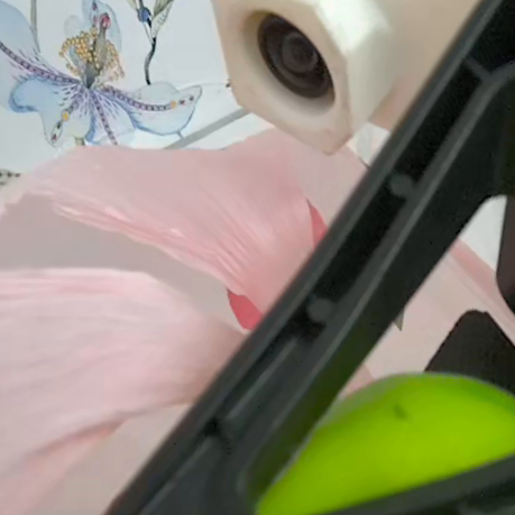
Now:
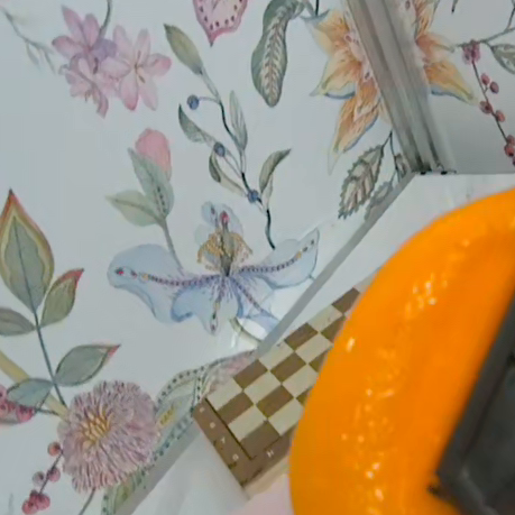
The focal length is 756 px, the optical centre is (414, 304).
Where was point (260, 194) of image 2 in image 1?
[152, 17]
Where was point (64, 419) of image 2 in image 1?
out of view
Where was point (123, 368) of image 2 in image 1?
out of view
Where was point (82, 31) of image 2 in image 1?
out of view
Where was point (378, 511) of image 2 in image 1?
moved
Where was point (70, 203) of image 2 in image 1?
out of view
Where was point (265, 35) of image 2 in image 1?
out of view
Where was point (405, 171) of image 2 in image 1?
hidden
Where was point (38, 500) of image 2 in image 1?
out of view
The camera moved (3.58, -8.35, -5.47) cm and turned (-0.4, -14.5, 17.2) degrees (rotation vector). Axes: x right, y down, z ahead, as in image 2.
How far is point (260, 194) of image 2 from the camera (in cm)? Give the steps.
Same point in image 1: (152, 17)
Lens distortion: small, but non-square pixels can throw off triangulation
Depth by eye ≈ 75.7 cm
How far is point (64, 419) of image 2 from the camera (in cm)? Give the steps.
Same point in image 1: out of view, so can't triangulate
Depth by eye ≈ 60.7 cm
